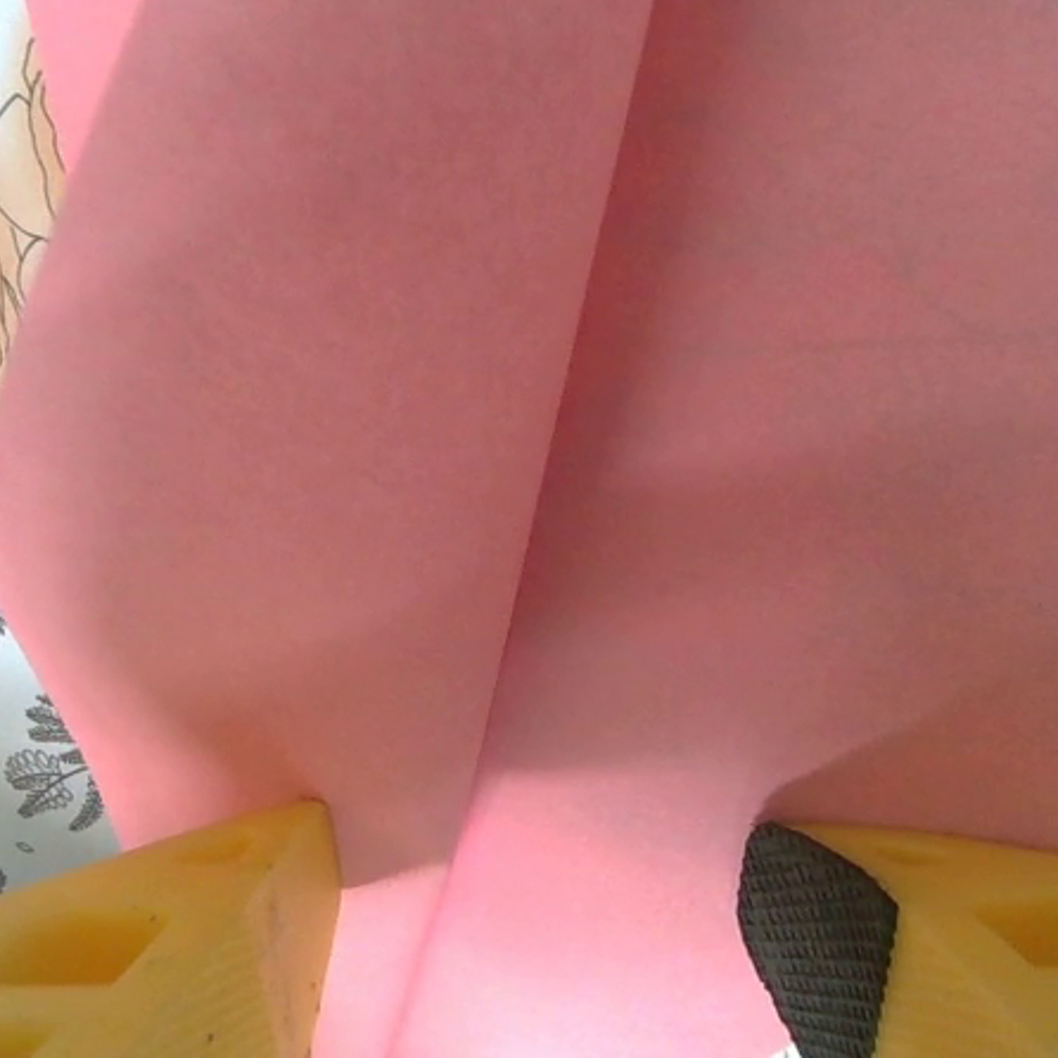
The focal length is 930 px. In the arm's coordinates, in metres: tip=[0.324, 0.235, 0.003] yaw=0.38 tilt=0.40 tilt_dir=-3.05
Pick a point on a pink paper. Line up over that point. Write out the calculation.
Pink paper: pixel (281, 406)
Spot straight below the gripper: (583, 828)
Gap right in the picture: about -0.025 m
Gap up in the picture: about 0.045 m
Picture right, in the arm's axes = (cos(yaw), sin(yaw)) = (cos(0.38), sin(0.38)) = (0.929, 0.371)
Picture up, in the arm's axes = (-sin(yaw), cos(yaw)) = (-0.371, 0.929)
Move = gap right * picture right + gap up * picture up = -0.025 * (0.929, 0.371) + 0.045 * (-0.371, 0.929) = (-0.040, 0.033) m
Goal = tip + move = (0.324, 0.235) + (-0.040, 0.033) = (0.284, 0.268) m
Distance to move = sqrt((-0.040)^2 + 0.033^2) = 0.052 m
Already lined up (within 0.02 m)? 0.052 >= 0.02, so no
